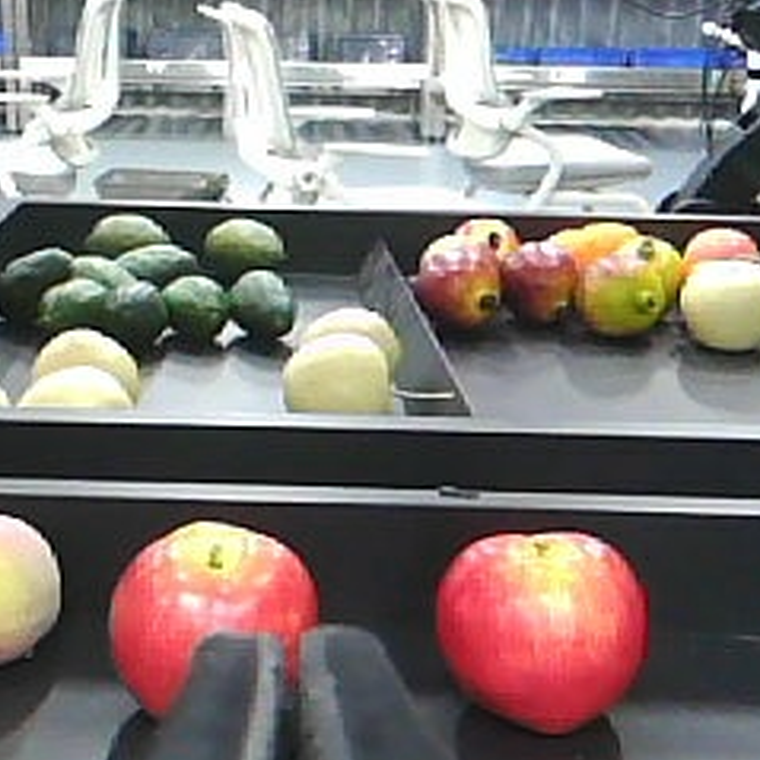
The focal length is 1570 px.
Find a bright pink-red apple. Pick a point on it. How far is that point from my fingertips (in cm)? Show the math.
Where the fingertips would meet: pixel (285, 746), depth ≈ 12.0 cm
Bright pink-red apple: pixel (535, 612), depth ≈ 70.2 cm
Forward = object depth − fingertip depth = 70.2 − 12.0 = 58.2 cm
Right of the fingertips ≈ 11.2 cm
Down from the fingertips ≈ 8.5 cm
Straight-line distance = √(forward² + right² + down²) = √(58.2² + 11.2² + 8.5²) = 59.9 cm
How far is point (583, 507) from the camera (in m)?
0.821
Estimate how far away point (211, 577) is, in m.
0.702
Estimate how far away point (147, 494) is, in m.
0.826
